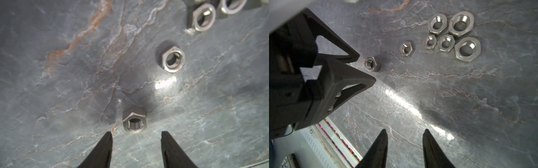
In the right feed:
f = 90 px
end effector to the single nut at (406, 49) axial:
8.4 cm.
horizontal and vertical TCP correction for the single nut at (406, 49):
Right by 0.3 cm, up by 6.6 cm.
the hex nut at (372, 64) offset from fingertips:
Left by 5.7 cm, up by 4.0 cm, forward by 9.7 cm.
